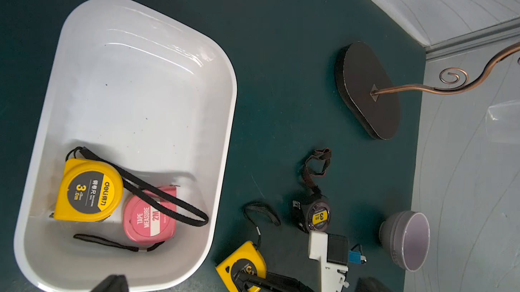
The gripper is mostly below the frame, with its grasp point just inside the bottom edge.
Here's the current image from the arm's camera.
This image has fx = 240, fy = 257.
### Determine whether the black tape measure near (311, 212) or the pink tape measure near (149, 227) is closer to the gripper's fingertip. Answer in JSON.
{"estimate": "pink tape measure"}

### Looking down from my wrist, is the yellow tape measure near (90, 193) off to my left? Answer in JSON.
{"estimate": true}

### Tell me whether the jaws would still fall short of the yellow tape measure near (90, 193) once pushed 300 millimetres along their axis. Answer in JSON.
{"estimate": false}

